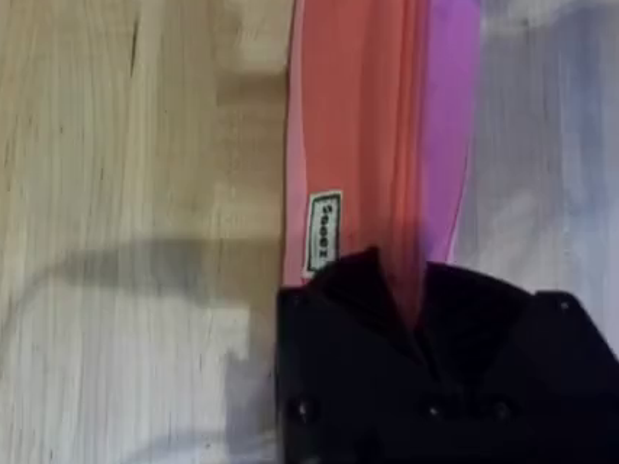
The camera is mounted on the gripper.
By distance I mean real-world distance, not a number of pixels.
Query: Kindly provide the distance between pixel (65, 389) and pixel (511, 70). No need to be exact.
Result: around 0.28 meters
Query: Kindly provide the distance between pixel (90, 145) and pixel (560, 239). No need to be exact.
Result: around 0.25 meters
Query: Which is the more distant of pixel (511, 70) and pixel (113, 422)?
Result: pixel (511, 70)
